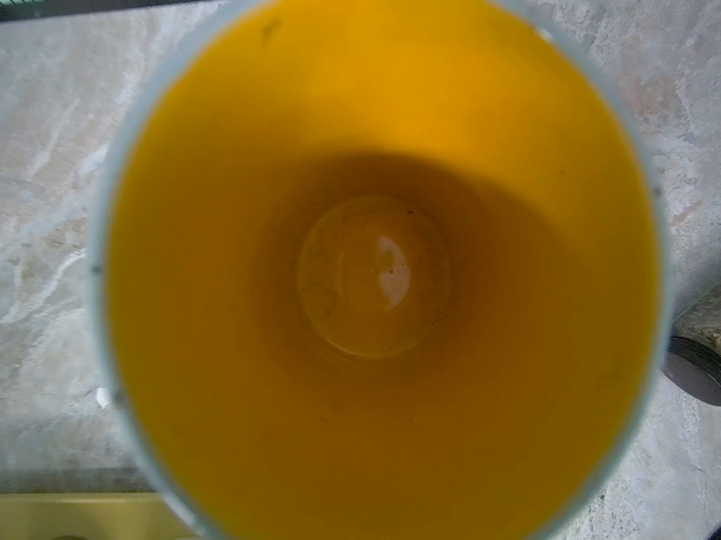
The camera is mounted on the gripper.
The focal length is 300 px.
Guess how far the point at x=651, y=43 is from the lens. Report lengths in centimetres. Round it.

22 cm.

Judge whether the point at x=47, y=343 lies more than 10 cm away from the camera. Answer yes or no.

Yes.

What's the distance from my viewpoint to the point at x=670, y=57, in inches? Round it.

9 in.

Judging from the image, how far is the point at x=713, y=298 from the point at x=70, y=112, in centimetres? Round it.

52 cm.

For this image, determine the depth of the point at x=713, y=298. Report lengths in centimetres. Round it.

19 cm.

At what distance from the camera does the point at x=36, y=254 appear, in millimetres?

274 mm.

